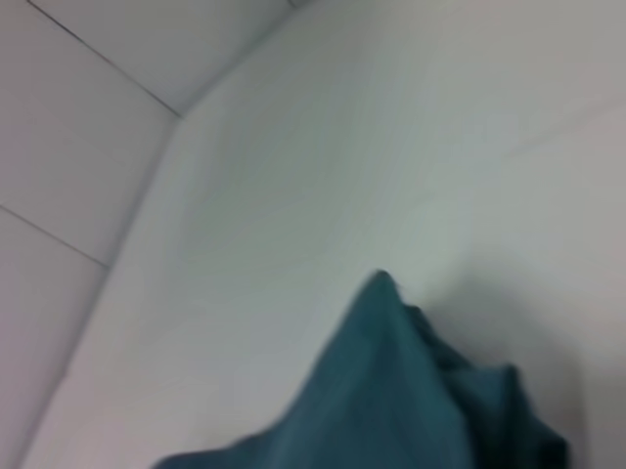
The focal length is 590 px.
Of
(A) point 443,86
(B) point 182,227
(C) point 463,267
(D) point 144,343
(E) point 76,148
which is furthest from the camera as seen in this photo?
(E) point 76,148

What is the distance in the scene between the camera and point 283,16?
1031 millimetres

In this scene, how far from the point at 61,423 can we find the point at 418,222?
63.1 cm

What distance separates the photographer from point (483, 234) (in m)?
0.387

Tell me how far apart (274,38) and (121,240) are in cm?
46.6

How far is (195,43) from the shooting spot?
1.121m

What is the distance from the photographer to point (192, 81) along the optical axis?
120.4 centimetres

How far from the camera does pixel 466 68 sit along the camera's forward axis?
51.0cm

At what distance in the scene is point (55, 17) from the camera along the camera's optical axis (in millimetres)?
1131

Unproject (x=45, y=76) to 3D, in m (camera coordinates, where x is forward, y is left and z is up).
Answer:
(1.105, 0.504, 0.298)

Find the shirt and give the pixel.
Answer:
(411,391)

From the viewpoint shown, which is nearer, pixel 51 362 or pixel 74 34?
pixel 51 362

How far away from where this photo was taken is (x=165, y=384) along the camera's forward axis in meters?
0.636

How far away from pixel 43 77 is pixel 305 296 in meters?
0.844

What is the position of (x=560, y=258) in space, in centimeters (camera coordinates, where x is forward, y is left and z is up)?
(33.1, -13.4, -1.2)

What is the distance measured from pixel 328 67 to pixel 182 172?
0.384 meters

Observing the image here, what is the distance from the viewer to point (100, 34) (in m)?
1.146
